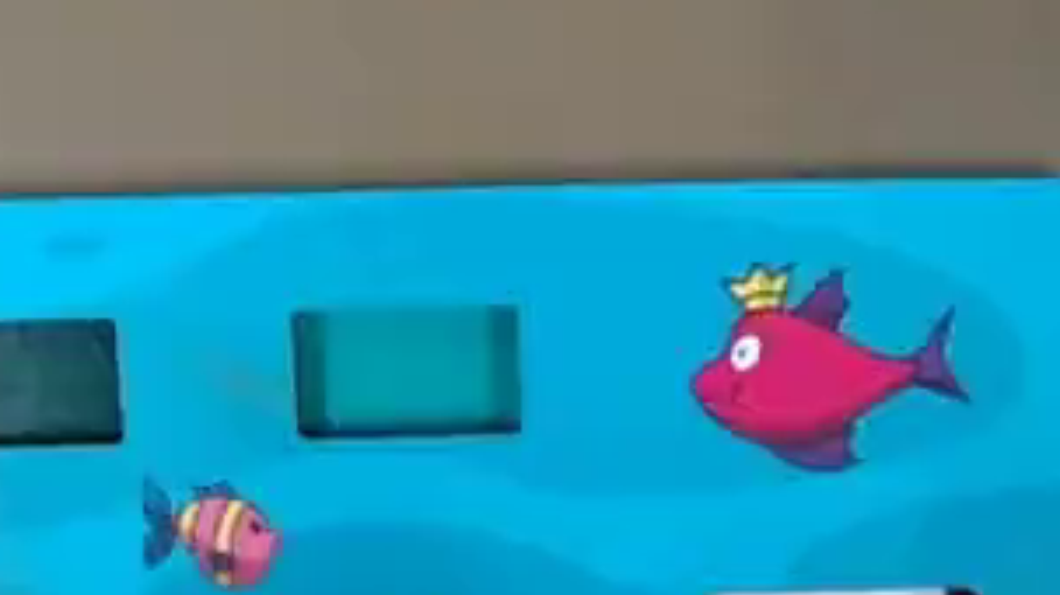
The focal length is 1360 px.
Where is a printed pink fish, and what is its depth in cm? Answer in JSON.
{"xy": [222, 530], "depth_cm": 15.7}
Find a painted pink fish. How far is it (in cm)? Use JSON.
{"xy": [792, 383], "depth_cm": 15.5}
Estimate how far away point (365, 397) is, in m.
0.16
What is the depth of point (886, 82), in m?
0.15
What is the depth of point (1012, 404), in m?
0.16
